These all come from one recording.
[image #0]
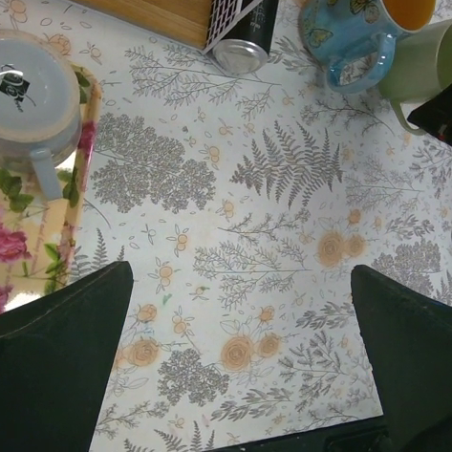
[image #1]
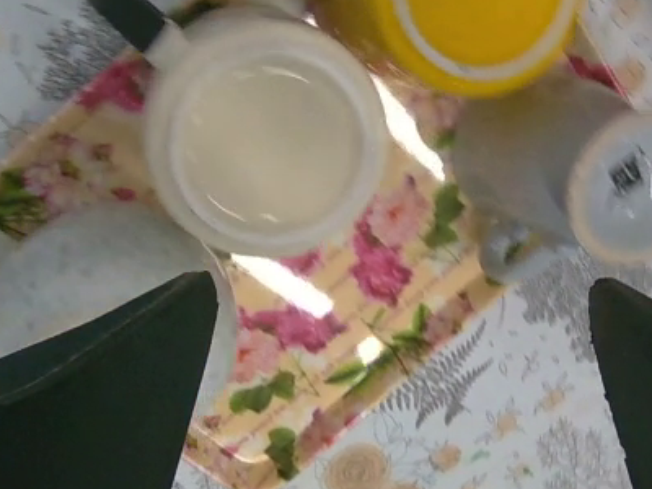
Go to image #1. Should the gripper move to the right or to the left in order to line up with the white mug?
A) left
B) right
B) right
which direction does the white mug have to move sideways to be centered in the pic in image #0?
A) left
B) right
B) right
